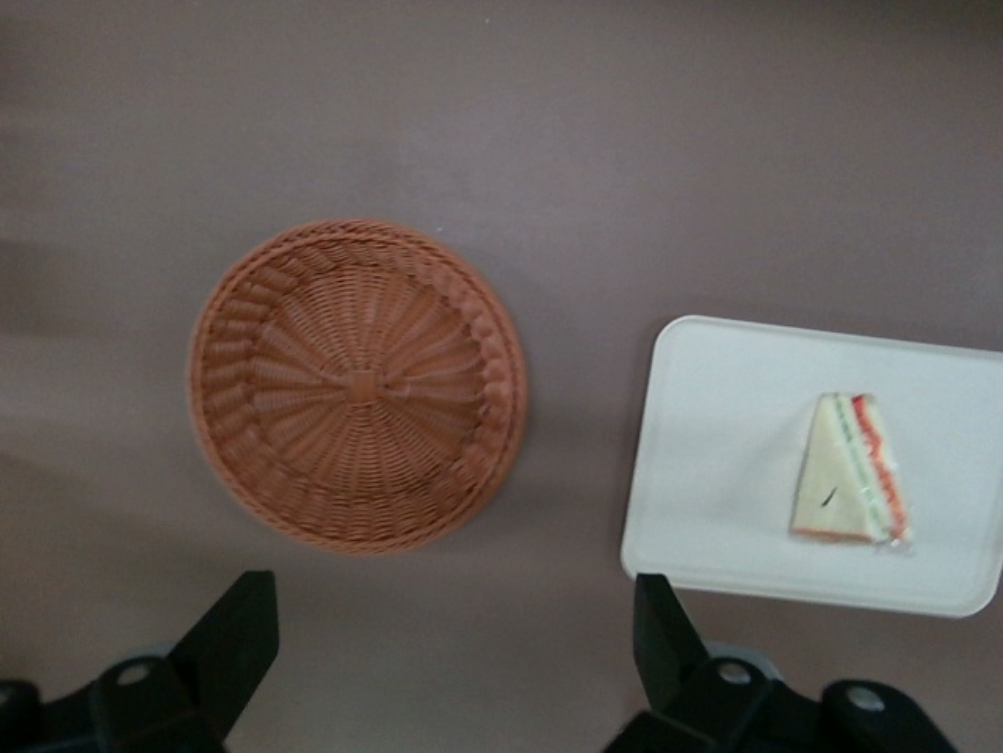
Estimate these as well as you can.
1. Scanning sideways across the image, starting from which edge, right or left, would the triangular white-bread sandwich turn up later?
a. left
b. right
a. left
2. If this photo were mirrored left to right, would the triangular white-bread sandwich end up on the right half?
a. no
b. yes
a. no
